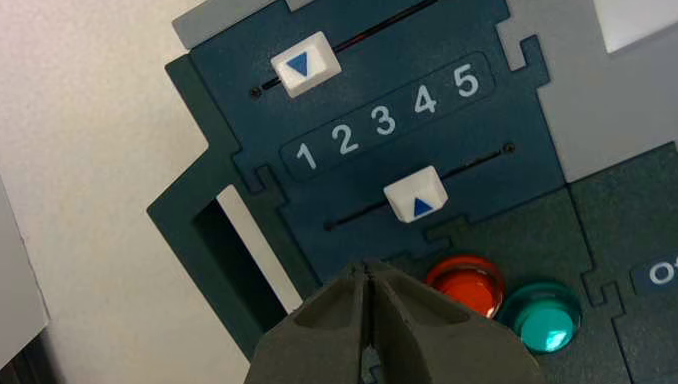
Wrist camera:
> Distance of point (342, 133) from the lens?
15.3cm
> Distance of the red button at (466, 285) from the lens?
16.1cm
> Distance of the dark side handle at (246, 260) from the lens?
19.4cm
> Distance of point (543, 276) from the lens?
16.8cm
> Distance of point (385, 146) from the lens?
15.4cm
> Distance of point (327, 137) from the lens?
15.4cm
